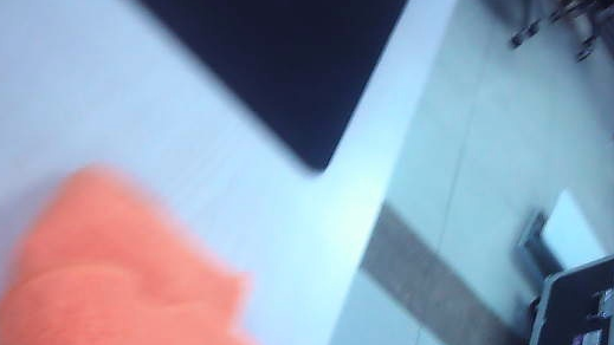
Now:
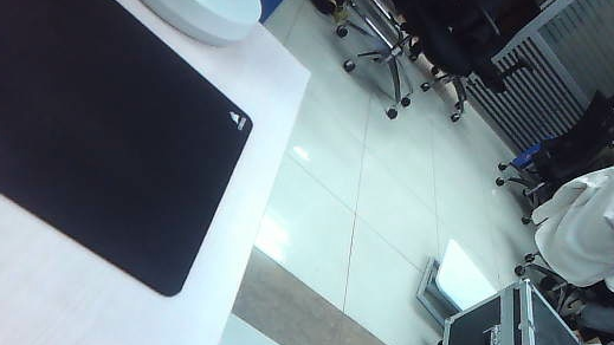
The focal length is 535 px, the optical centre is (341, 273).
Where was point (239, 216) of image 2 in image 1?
[395, 93]
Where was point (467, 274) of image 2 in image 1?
[576, 232]
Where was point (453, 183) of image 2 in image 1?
[571, 130]
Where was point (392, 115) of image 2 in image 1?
[516, 43]
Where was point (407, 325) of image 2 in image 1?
[502, 277]
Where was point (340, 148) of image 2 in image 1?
[454, 74]
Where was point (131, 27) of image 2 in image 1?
out of view
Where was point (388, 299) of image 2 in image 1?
[486, 246]
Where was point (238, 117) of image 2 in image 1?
out of view
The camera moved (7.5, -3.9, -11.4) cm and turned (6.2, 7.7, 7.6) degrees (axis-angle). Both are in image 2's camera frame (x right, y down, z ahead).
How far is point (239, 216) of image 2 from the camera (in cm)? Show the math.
In image 1: (395, 93)
Lens distortion: small
Without the rotation = (395, 93) rotated by (-6.2, -7.7, -7.6) degrees = (303, 155)
Disparity in x = 303 − 239 = 64 px
Pixels from centre = 303 − 341 = -38 px
Depth = (focal length × move right − pixels from centre × move ahead) / disparity = (535 × 7.5 − (-38) × (-11.4)) / 64 = (4012.5 − 433.2) / 64 = 3579.3 / 64 = 55.9 cm
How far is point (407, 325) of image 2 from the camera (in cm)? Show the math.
In image 1: (502, 277)
Lens distortion: small
Without the rotation = (502, 277) rotated by (-6.2, -7.7, -7.6) degrees = (430, 318)
Disparity in x = 430 − 407 = 23 px
Pixels from centre = 430 − 341 = 89 px
Depth = (focal length × move right − pixels from centre × move ahead) / disparity = (535 × 7.5 − 89 × (-11.4)) / 23 = (4012.5 − (-1014.6)) / 23 = 5027.1 / 23 = 218.6 cm
